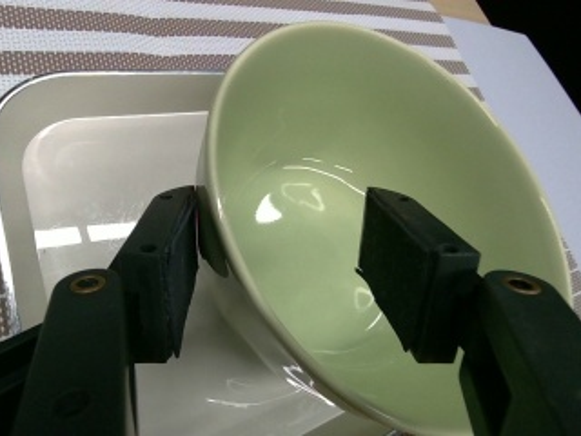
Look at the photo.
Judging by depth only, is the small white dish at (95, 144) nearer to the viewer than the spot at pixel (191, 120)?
yes

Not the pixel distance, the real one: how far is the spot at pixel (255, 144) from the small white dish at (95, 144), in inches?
2.4

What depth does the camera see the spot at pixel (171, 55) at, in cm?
17.8

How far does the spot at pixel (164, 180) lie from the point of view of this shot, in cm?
15.0

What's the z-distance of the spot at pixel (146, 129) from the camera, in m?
0.155

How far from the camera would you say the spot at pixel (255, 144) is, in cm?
13.4

